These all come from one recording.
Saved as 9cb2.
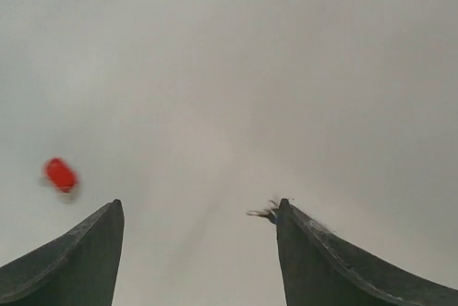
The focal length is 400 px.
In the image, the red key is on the left.
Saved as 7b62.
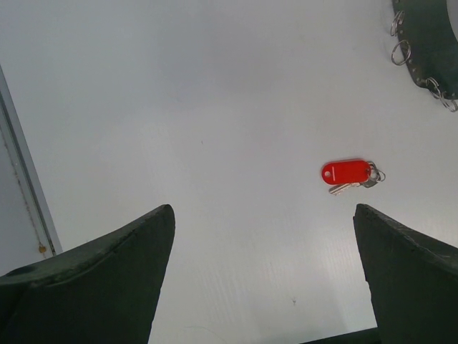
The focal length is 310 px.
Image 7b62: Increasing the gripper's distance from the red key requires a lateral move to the left.
